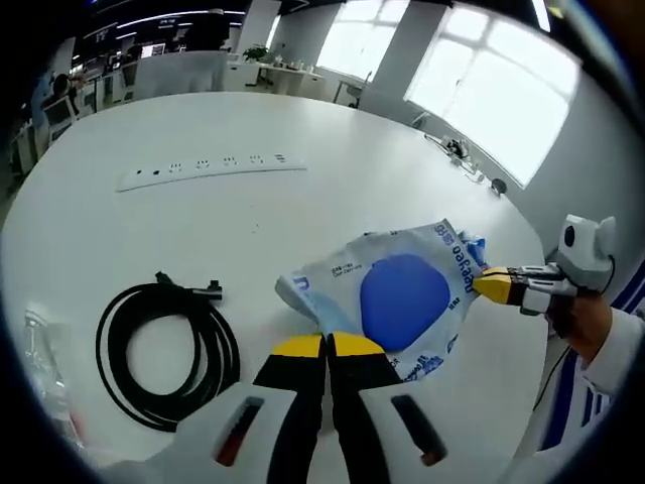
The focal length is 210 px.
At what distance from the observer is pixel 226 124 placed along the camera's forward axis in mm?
367

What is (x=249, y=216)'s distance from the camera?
221 mm

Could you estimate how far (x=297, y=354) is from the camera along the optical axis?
86 millimetres

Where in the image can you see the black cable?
[166,349]

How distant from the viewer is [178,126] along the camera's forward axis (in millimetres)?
316

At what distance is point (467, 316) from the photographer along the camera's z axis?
22.4 centimetres

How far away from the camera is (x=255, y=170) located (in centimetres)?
28.1

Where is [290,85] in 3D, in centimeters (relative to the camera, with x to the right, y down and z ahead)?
(-59.0, -241.9, 265.6)

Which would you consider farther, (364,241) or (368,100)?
(368,100)

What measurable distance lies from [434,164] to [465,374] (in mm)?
715

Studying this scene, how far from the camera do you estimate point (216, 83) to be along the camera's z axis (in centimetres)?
181.7

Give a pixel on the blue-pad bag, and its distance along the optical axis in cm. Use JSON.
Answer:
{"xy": [403, 297], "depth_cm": 15.5}

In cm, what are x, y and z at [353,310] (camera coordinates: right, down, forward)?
(1.7, 4.7, 13.6)

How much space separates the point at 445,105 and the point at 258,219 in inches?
100.66

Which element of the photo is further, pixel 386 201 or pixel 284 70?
pixel 284 70

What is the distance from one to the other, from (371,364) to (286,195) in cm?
23.0

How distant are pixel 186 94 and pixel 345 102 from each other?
2.660 metres

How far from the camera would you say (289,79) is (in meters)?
2.615

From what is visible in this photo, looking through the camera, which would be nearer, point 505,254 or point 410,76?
point 505,254
